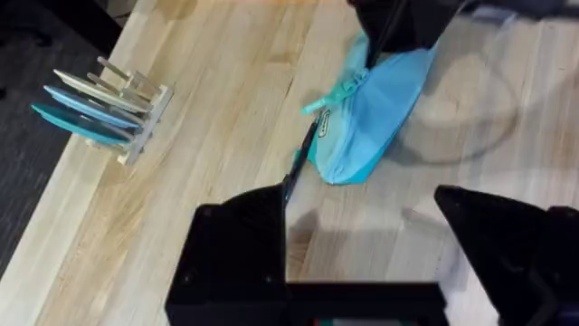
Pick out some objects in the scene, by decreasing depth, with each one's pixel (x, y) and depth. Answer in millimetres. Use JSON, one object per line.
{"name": "cream plate", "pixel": [78, 83], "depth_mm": 383}
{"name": "light blue plate", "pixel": [86, 107], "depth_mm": 382}
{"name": "light blue plate", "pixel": [71, 121], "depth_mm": 381}

